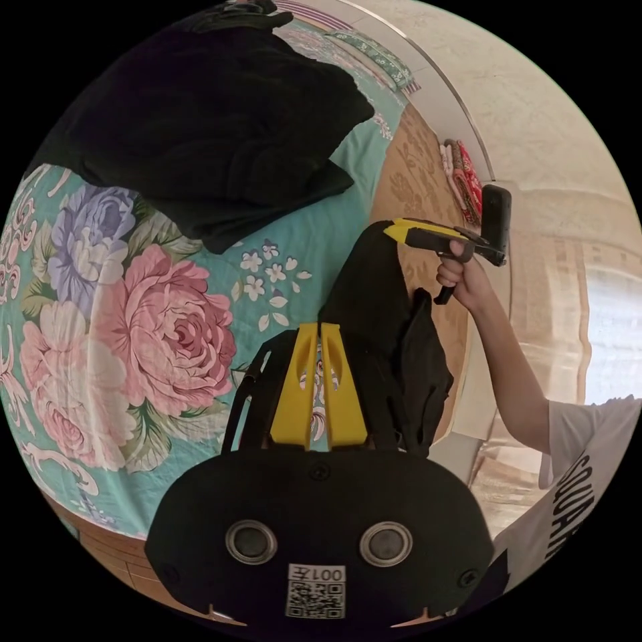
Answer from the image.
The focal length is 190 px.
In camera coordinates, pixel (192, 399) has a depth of 169 millimetres.
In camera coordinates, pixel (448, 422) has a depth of 981 millimetres.
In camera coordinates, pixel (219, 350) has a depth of 191 millimetres.
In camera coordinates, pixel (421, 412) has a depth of 580 millimetres.
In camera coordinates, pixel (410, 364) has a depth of 475 millimetres.
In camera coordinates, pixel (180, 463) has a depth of 149 millimetres.
